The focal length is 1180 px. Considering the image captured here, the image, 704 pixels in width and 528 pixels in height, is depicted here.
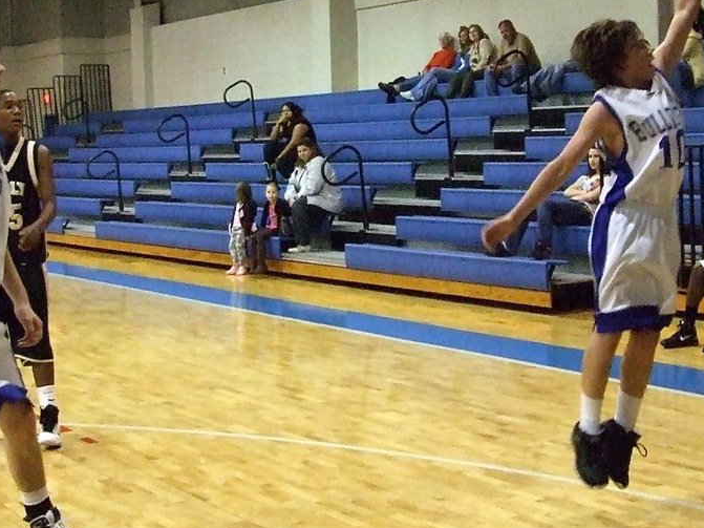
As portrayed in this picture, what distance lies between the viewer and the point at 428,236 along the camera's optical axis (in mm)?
10576

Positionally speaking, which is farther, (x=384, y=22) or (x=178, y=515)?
(x=384, y=22)

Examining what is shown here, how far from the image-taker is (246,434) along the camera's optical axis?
5.67m

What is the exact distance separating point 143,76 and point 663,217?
60.6 ft

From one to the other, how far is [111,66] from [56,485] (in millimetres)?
19027

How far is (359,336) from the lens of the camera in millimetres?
8439

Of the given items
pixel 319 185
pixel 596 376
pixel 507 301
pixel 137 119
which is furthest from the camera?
pixel 137 119

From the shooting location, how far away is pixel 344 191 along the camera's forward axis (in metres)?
12.7

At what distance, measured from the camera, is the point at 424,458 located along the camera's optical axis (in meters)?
5.10

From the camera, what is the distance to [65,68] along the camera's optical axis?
23.1 m

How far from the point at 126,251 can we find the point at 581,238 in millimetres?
7436

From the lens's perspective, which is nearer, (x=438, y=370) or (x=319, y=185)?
(x=438, y=370)

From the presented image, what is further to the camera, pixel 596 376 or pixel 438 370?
pixel 438 370

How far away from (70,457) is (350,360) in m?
2.49

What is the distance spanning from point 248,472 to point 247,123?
1229 centimetres

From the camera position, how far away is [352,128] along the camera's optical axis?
45.3 ft

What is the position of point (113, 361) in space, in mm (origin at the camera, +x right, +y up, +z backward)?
(-1523, -621, -7769)

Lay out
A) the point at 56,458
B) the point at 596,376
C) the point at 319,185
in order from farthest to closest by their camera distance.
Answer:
the point at 319,185 → the point at 56,458 → the point at 596,376

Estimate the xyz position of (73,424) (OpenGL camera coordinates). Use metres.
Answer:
(-1.37, -0.79, -6.00)

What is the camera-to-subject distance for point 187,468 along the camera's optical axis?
510cm

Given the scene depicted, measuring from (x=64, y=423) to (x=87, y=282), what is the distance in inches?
256

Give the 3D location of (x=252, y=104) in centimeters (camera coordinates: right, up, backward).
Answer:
(-134, 215, -1596)

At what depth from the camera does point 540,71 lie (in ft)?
38.7
